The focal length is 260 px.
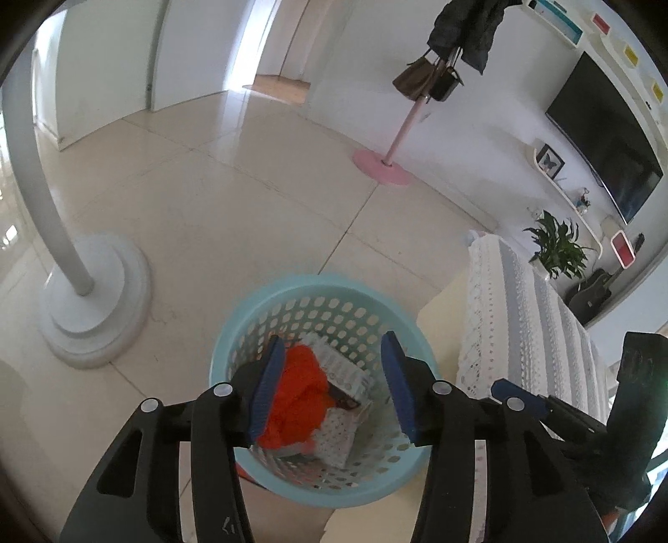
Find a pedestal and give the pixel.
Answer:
(92,301)

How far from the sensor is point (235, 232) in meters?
0.736

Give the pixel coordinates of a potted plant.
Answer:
(557,247)

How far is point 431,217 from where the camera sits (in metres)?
1.280

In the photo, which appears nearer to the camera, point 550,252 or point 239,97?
point 550,252

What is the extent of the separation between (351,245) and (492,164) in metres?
1.177

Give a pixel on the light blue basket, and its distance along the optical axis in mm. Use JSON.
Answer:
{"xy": [259, 301], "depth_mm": 269}

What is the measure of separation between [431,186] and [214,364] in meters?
1.690

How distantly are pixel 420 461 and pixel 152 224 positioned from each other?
85.0 centimetres

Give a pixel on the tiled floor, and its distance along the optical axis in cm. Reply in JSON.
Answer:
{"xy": [234, 209], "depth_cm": 79.4}

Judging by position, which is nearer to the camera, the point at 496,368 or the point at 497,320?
the point at 496,368

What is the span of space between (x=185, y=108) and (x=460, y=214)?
190.4 cm

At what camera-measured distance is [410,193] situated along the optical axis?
135.4 centimetres

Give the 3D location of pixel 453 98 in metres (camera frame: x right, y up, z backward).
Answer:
(0.699, 1.049, -1.124)

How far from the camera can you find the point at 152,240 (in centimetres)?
60.0

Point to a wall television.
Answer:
(606, 138)

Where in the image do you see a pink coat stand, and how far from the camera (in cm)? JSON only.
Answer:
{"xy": [397, 138], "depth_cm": 123.6}

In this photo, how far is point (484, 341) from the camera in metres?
0.287

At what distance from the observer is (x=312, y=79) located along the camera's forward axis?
1338 mm

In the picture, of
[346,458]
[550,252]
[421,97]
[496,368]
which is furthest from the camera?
[550,252]

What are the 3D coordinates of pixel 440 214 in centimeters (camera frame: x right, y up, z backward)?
(59.9, 35.0, -134.3)

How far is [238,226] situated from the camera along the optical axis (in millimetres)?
754

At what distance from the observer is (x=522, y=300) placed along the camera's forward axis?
14.34 inches
